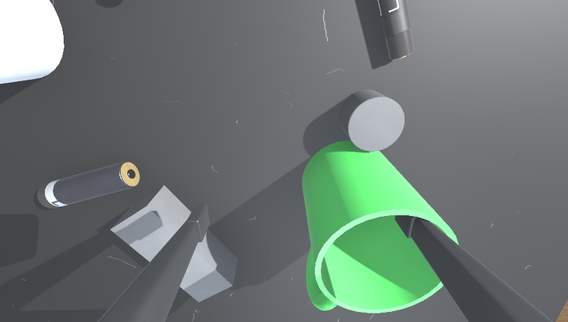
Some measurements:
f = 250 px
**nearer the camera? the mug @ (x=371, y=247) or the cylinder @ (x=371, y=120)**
The cylinder is closer.

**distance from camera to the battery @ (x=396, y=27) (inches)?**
I'd say 5.7 in.

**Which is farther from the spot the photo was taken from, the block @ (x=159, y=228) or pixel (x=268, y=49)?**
It would be the block @ (x=159, y=228).

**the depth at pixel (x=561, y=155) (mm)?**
197 mm or so.

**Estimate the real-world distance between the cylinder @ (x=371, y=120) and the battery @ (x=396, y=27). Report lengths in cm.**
Around 5.5 cm.

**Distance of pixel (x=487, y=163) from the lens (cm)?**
Somewhere near 19.9 cm.

